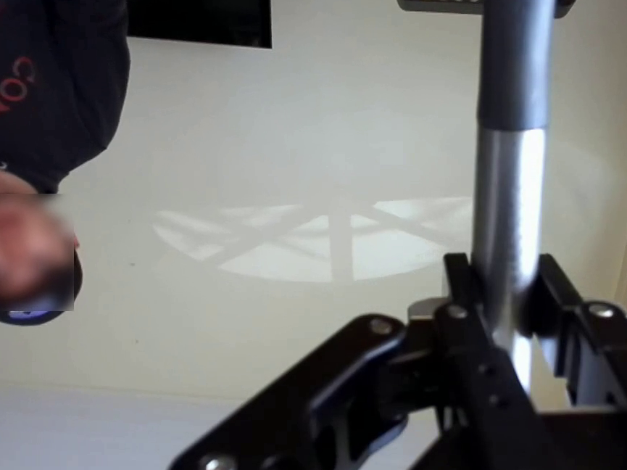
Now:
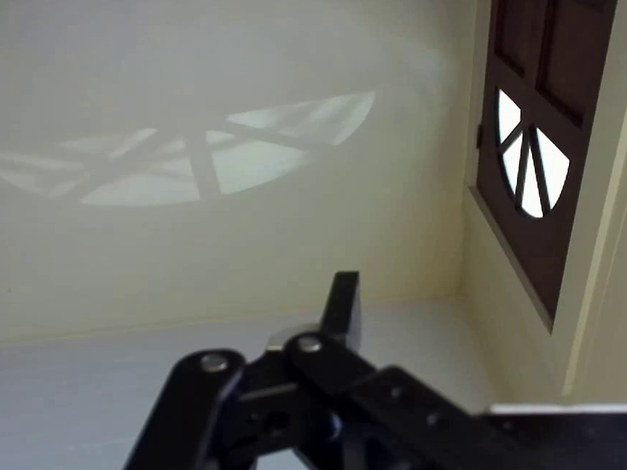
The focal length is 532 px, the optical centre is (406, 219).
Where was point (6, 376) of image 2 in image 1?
[116, 428]
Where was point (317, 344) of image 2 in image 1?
on the gripper
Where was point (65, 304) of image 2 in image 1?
[184, 365]
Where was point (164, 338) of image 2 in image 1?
hidden
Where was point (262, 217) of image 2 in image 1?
[388, 309]
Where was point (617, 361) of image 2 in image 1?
out of view
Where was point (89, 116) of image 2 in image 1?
[248, 187]
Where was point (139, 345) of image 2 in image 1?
hidden
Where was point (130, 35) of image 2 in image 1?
[301, 117]
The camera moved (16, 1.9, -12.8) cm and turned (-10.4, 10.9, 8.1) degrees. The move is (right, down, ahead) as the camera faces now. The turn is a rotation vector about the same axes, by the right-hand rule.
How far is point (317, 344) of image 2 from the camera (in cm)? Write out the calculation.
Same point in image 1: it moves with the camera, so can't triangulate
Depth ≈ 11.3 cm
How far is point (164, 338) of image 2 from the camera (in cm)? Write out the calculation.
Same point in image 1: hidden, so can't triangulate
Depth ≈ 256.9 cm
